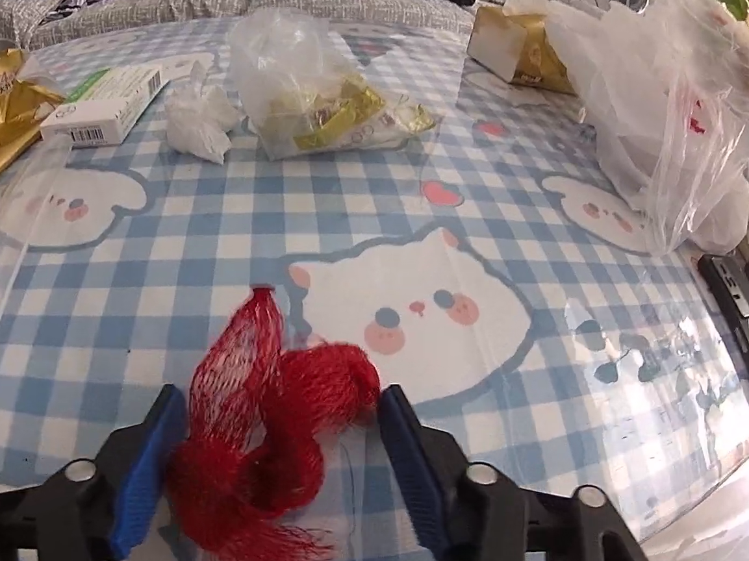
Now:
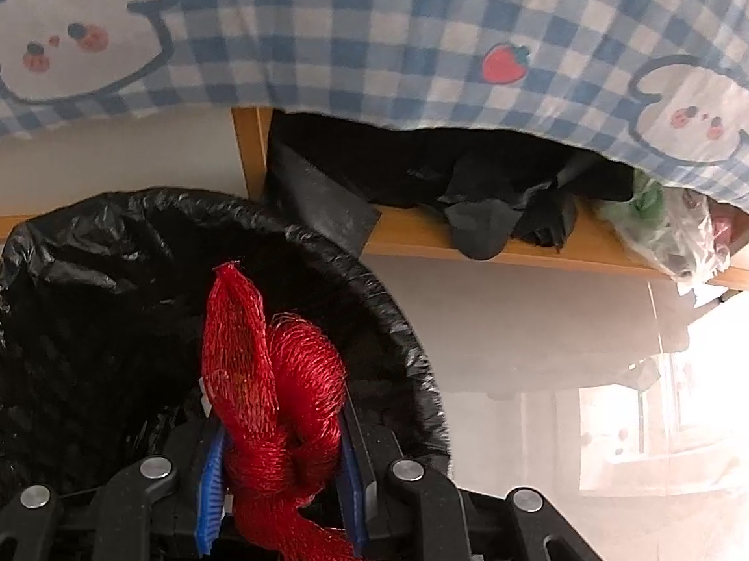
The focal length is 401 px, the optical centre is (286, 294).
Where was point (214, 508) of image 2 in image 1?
on the gripper
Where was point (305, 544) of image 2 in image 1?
on the gripper
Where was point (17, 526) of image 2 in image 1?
on the gripper
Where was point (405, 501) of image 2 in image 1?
on the gripper
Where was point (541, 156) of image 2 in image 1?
hidden
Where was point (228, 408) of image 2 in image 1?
on the gripper
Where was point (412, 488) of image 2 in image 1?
on the gripper
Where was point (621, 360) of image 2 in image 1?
out of view
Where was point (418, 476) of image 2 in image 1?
on the gripper
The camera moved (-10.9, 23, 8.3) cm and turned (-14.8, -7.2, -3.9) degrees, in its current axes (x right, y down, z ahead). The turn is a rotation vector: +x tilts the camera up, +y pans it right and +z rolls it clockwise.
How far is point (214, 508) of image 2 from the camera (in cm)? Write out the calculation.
In image 1: it moves with the camera, so can't triangulate
Estimated depth ≈ 7.6 cm
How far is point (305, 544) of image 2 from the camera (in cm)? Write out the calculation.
In image 1: it moves with the camera, so can't triangulate
Estimated depth ≈ 9.2 cm
